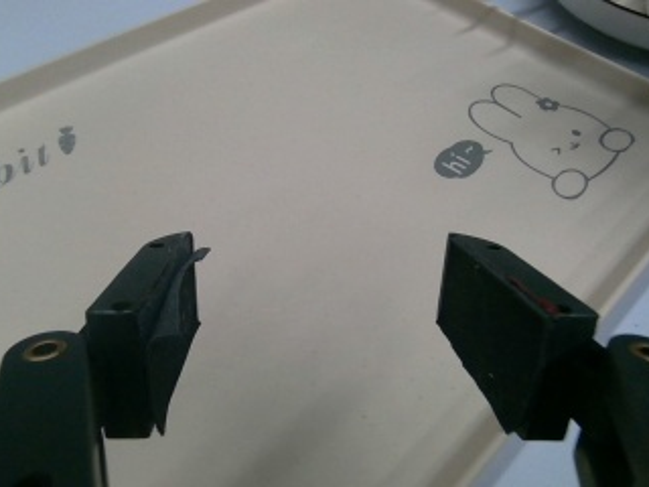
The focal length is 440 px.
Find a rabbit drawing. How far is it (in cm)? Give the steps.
Location: (552, 138)
Endpoints: (501, 84), (603, 171)
Size in pixels = √((603 − 501)² + (171 − 84)²) = 134 px
True size ≈ 8.7 cm
Distance = focal length × true size / size in pixels = 440 × 8.7 / 134 = 28.6 cm
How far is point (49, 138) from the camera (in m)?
0.27
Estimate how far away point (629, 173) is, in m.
0.27
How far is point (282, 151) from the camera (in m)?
0.27
